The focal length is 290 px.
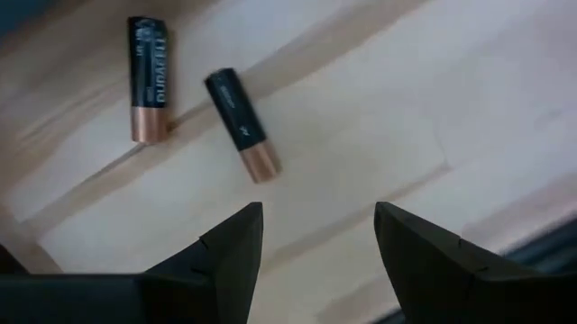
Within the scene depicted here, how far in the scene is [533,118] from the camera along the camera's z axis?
0.439 ft

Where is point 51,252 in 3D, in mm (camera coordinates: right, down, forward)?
(-129, 47, 156)

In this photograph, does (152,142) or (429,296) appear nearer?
(429,296)

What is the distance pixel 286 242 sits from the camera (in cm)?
15.3

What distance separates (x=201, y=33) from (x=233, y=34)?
14 millimetres

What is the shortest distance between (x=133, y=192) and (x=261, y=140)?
71 millimetres

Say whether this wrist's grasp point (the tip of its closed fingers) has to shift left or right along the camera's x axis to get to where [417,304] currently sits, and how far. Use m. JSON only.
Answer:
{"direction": "right", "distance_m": 0.022}

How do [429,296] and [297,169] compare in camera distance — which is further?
[297,169]

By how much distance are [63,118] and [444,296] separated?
0.547 feet

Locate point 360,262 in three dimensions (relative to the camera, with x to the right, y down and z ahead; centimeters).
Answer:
(3.7, 5.2, 15.6)

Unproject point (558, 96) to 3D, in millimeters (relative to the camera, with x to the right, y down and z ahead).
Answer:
(121, -31, 131)

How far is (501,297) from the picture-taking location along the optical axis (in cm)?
4.8

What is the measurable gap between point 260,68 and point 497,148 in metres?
0.118

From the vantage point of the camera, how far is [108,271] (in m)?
0.159

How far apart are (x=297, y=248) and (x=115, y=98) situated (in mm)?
114

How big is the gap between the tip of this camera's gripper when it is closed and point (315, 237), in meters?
0.046

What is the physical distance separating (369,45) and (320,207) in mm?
79

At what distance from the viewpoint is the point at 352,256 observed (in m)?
0.155

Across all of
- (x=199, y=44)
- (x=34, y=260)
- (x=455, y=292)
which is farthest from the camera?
(x=34, y=260)

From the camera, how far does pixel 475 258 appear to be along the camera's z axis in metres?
0.063

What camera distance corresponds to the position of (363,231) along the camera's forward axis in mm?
151

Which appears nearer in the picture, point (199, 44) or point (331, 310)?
point (199, 44)

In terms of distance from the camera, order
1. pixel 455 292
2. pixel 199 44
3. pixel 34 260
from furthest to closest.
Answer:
pixel 34 260 → pixel 199 44 → pixel 455 292

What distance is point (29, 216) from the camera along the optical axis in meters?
0.150

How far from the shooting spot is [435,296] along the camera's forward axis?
66 millimetres

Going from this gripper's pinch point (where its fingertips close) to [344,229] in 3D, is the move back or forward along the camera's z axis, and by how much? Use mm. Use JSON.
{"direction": "forward", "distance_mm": 41}

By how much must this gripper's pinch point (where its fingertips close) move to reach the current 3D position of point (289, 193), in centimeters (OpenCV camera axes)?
(-1.1, -0.5, 3.6)
